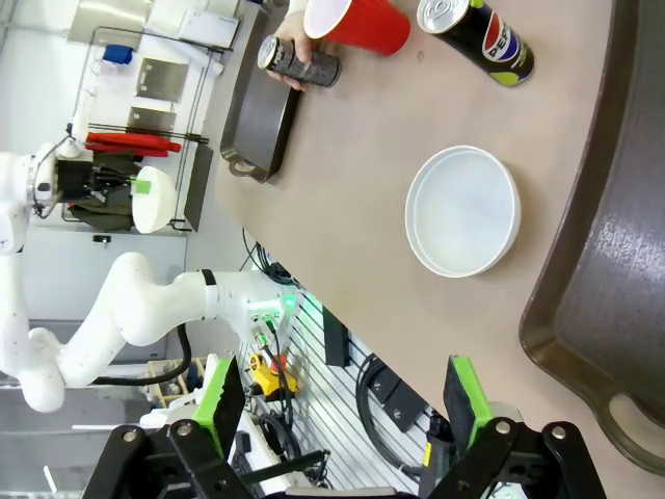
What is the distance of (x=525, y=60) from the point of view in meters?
0.273

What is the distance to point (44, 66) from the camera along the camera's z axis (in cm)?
251.3

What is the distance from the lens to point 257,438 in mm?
903

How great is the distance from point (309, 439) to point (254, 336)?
0.281 metres

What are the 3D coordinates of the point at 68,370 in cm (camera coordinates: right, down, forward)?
(-58.6, 24.4, 65.0)

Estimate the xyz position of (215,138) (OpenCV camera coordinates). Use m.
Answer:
(-1.228, -1.202, 3.544)

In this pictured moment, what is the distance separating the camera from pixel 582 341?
254 mm

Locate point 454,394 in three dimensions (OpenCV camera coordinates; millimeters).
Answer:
(39, 45, 116)

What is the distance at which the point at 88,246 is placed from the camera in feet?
11.334

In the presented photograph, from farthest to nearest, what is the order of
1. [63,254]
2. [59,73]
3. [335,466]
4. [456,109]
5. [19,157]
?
[63,254] → [59,73] → [335,466] → [19,157] → [456,109]

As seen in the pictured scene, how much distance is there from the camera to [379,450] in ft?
2.052

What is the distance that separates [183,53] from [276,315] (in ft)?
11.630

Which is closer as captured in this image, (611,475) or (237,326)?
(611,475)

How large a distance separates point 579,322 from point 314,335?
23.97 inches

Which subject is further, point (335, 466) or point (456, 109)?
point (335, 466)

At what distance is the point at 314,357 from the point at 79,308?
411.2 centimetres

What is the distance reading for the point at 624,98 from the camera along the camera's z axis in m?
0.219

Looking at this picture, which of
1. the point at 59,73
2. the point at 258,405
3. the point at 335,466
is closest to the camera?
the point at 335,466

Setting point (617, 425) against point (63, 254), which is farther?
point (63, 254)

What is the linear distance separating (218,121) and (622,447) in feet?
12.801

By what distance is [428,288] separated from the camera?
0.390 m

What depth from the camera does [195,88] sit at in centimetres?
348.8

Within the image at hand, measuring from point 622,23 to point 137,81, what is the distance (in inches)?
158.12
